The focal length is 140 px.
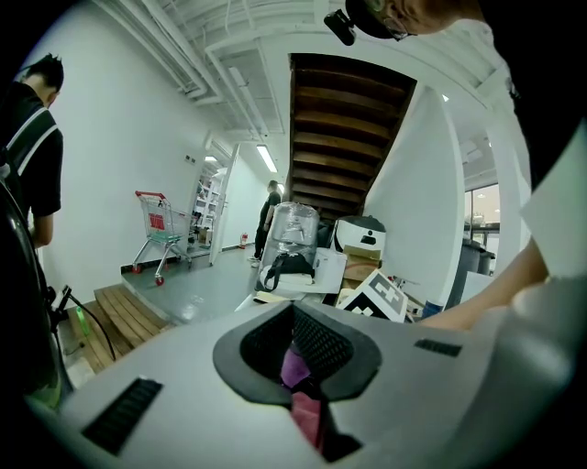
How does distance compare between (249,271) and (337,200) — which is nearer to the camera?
(249,271)

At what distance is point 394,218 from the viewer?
4.468 feet

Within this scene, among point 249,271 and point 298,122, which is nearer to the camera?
point 298,122

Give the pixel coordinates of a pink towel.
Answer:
[312,420]

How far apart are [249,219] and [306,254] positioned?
297.1 cm

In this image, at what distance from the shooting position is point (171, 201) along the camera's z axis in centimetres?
142.8

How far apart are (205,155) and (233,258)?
191.4 cm

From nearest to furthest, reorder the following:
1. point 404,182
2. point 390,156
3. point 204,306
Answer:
point 204,306 < point 404,182 < point 390,156

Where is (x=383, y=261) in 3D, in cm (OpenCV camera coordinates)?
(105.6, 33.0, 142.6)

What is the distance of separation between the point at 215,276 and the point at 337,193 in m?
2.229

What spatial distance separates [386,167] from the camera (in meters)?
1.659

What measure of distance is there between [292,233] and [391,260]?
1.113m

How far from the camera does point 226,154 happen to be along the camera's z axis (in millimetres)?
2203

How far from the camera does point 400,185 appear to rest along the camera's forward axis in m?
1.301

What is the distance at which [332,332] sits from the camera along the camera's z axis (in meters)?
0.061

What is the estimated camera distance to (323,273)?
3.486 feet

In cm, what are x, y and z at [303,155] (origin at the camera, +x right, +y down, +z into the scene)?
(14.0, -108.3, 176.3)

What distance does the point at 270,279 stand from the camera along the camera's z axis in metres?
1.008
